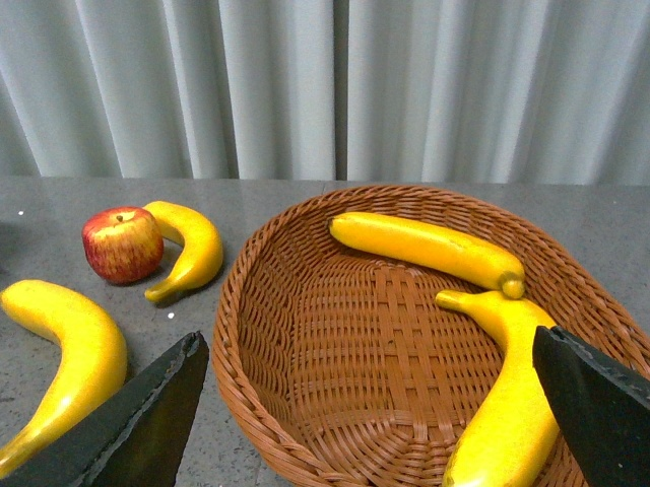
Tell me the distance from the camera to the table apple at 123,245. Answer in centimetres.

37 cm, roughly.

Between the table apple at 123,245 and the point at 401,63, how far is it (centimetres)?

I get 45 cm.

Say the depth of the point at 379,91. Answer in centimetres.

Approximately 59 cm.

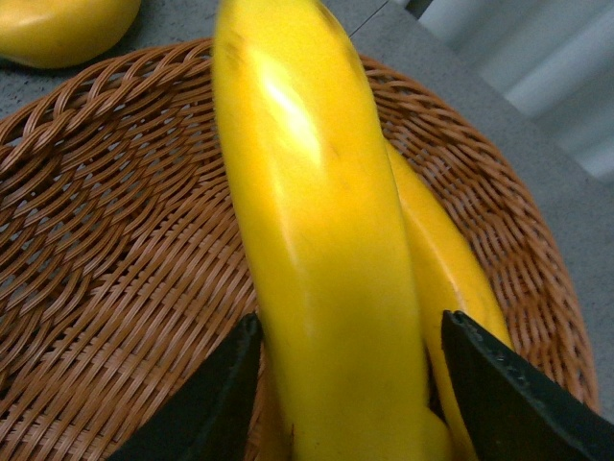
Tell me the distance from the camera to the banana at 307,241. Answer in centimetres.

8 cm, roughly.

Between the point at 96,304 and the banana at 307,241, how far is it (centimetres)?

I get 12 cm.

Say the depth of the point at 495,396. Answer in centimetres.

Approximately 8 cm.

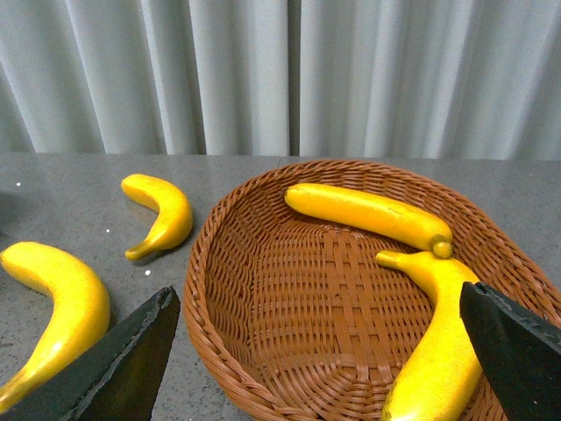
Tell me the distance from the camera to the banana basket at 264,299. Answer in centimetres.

30 cm, roughly.

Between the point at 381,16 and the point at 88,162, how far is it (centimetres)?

I get 54 cm.

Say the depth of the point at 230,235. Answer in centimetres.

Approximately 33 cm.

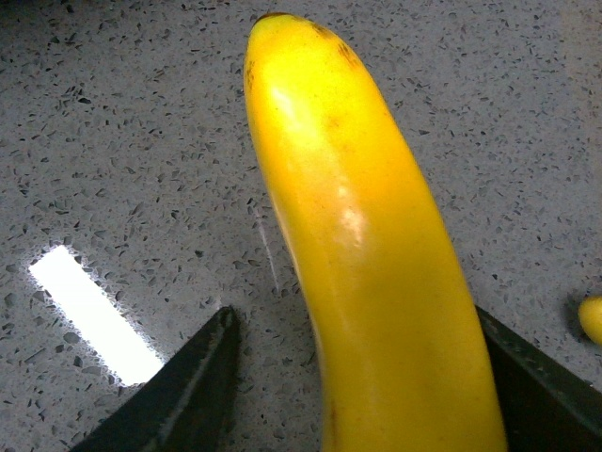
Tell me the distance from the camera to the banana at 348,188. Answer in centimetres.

8 cm, roughly.

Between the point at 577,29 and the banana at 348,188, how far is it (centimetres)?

I get 16 cm.

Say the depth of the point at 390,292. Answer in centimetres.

Approximately 7 cm.

